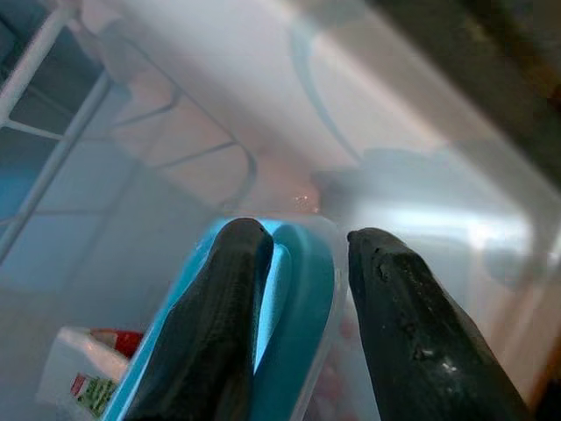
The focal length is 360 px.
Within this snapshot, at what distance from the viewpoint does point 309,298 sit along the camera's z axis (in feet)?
0.31

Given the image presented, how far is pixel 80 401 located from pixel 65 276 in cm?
8.2

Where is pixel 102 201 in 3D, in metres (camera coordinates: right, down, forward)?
(-0.129, -0.004, 0.258)

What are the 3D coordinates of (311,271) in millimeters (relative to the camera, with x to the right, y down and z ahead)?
(8, 17, 96)

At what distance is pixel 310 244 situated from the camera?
10.2 cm

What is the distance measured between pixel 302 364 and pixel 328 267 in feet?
0.08

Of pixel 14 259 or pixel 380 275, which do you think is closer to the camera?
pixel 380 275

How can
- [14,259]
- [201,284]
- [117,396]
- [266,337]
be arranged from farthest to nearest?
[14,259] > [117,396] > [266,337] > [201,284]

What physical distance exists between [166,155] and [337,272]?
20.8 centimetres

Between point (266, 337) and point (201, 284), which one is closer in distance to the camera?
point (201, 284)

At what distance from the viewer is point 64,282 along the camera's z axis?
9.64 inches

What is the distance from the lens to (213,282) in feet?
0.23

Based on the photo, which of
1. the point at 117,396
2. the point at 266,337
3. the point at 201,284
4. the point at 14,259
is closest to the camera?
the point at 201,284

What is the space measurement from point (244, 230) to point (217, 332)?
36mm

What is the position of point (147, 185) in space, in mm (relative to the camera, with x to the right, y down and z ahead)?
(-100, -16, 265)

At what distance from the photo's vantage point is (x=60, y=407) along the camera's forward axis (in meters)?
0.21

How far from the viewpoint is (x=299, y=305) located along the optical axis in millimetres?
92

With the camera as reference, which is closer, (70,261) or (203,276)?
(203,276)

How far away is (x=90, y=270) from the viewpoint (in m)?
0.25

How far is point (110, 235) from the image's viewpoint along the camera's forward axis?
256mm

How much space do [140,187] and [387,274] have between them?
0.757ft

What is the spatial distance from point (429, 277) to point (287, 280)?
0.04 meters

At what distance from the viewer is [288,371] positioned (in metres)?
0.09
